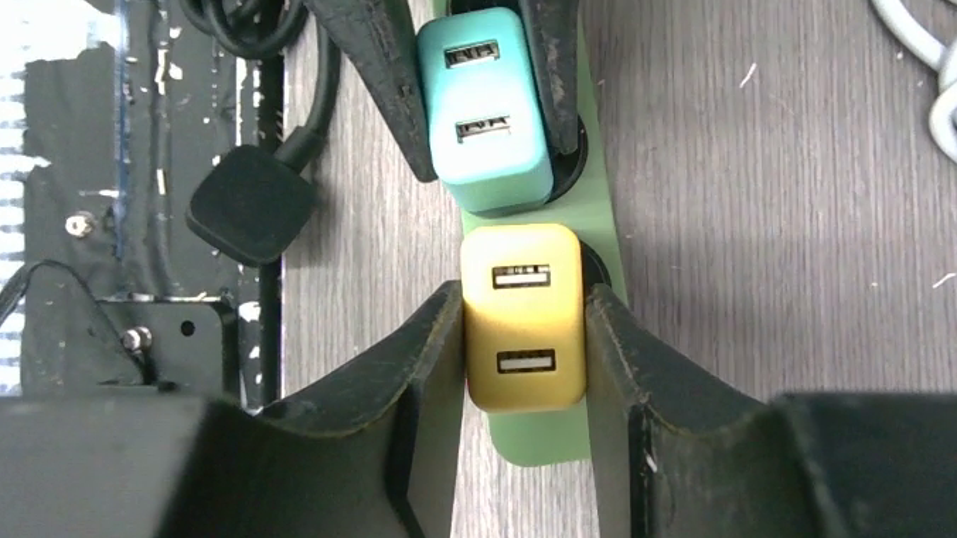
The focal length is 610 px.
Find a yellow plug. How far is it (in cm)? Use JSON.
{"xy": [521, 302], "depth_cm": 12.8}
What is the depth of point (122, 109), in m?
0.25
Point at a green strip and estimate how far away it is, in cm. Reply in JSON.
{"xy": [544, 441], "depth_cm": 16.5}
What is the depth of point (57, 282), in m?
0.24
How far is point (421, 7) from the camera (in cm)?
23.2
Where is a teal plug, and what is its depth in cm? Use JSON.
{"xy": [486, 116], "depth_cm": 13.6}
